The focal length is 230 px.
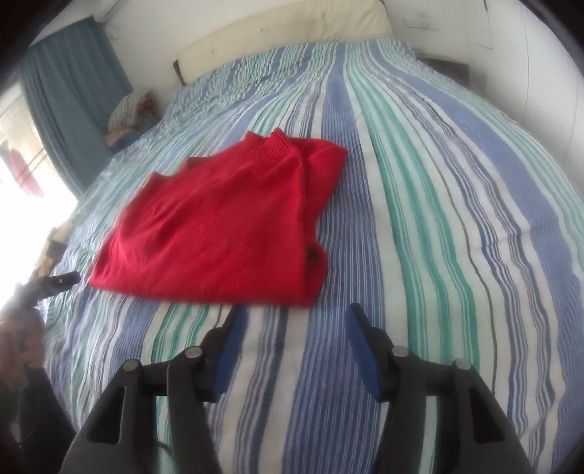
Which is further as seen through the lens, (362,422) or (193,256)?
(193,256)

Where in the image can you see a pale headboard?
[292,32]

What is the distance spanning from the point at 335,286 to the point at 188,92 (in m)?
1.753

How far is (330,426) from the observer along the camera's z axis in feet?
0.295

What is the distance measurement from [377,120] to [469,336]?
281mm

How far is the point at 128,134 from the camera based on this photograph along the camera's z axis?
145.3 cm

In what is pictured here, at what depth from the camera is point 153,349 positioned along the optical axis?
0.506 feet

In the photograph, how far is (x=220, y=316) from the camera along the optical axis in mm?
157

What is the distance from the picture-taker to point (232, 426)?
0.099 m

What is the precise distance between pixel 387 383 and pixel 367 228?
122 mm

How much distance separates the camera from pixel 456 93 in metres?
0.265

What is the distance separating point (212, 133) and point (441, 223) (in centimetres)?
48.8

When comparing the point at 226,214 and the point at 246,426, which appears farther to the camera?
the point at 226,214

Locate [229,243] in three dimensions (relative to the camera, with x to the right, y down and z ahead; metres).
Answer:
(-0.055, -0.006, 0.181)

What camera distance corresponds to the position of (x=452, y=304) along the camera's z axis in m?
0.108

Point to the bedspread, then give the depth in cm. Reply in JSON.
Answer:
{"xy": [438, 219], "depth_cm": 14.6}

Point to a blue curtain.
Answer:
(73,92)

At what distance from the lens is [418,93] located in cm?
29.2

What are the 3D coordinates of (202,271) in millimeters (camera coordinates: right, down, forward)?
(-78, 18, 175)

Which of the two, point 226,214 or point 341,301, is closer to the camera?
point 341,301
